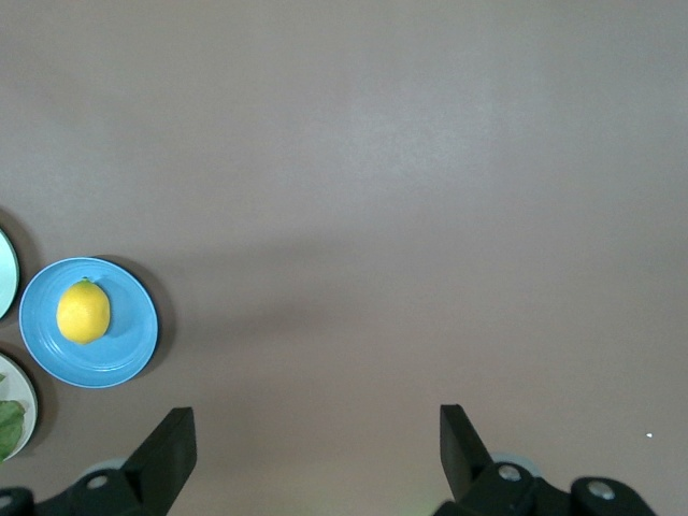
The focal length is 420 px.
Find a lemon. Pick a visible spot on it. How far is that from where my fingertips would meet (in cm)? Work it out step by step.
Where the fingertips would meet: pixel (319, 411), depth ≈ 16.4 cm
Lemon: pixel (83, 312), depth ≈ 55.3 cm
Ahead = object depth - fingertip depth = 55.3 - 16.4 = 38.9 cm
Right of the fingertips ≈ -34.2 cm
Down from the fingertips ≈ 1.1 cm
Total distance = √(ahead² + right² + down²) = √(38.9² + (-34.2)² + 1.1²) = 51.8 cm
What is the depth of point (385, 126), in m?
0.58
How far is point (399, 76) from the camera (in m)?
0.57
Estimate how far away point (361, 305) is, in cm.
61.8
